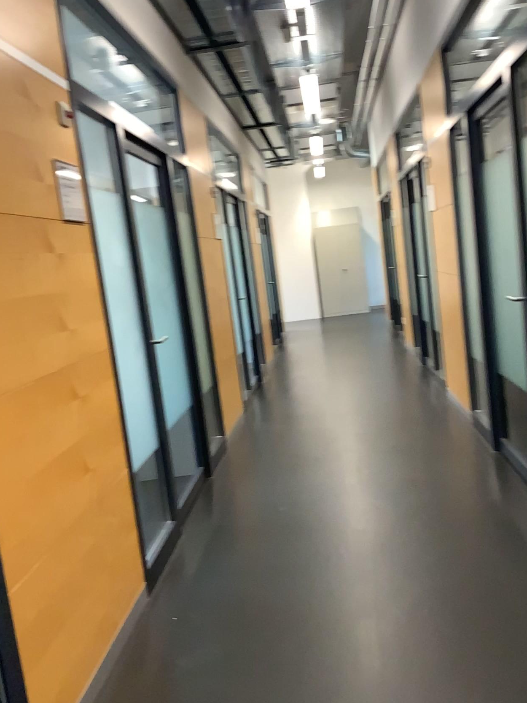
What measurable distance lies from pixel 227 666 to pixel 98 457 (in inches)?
33.8

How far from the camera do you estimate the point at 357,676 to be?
7.06 ft

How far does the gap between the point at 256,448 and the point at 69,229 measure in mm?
2785

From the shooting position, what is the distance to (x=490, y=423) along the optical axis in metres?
4.18

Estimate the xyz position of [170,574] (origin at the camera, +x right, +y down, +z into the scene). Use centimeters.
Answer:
(-41, 100, 305)

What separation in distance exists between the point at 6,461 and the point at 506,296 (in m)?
2.82

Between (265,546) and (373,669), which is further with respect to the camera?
(265,546)

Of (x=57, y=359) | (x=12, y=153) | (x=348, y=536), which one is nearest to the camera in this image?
(x=12, y=153)

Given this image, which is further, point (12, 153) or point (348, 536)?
point (348, 536)

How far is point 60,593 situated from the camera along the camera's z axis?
206 centimetres

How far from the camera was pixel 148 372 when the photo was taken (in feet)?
11.0

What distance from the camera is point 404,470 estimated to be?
158 inches

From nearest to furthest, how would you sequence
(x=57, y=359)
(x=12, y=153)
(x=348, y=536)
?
(x=12, y=153) → (x=57, y=359) → (x=348, y=536)

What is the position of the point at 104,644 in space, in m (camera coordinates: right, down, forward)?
(-0.55, 1.02, 2.37)

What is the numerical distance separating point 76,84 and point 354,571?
7.52ft

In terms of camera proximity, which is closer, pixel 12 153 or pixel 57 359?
pixel 12 153

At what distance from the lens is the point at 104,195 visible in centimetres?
303

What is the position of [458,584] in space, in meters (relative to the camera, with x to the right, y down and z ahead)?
(0.76, 0.91, 2.63)

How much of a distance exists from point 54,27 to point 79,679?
7.46 feet

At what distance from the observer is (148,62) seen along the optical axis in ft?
13.6

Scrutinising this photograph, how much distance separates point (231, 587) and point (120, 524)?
22.1 inches

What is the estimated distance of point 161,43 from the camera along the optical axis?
418 centimetres

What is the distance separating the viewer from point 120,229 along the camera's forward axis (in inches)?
126
